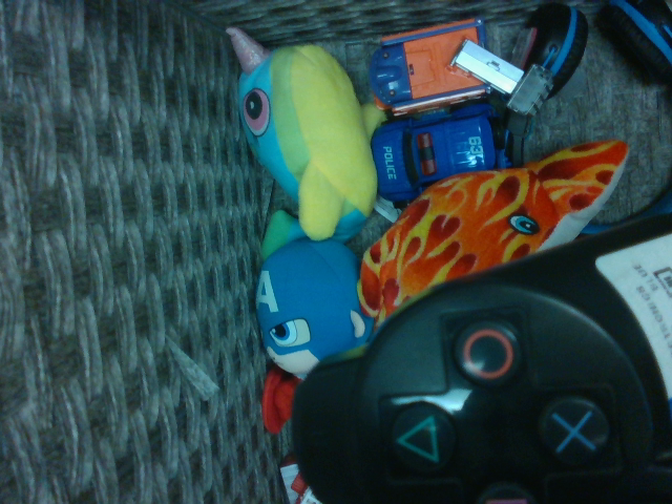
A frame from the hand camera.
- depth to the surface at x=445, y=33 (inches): 17.3
